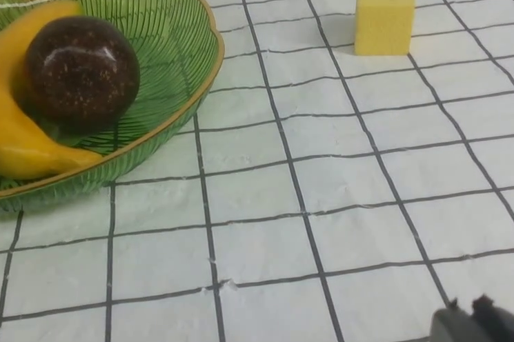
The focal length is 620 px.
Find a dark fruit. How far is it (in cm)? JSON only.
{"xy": [81, 69], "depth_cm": 33.2}
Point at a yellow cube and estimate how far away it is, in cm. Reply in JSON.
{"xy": [385, 16], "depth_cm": 39.0}
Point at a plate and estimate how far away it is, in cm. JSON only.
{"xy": [185, 75], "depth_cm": 39.2}
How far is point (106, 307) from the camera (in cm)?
27.4
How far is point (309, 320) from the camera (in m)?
0.261
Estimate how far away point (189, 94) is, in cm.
37.4
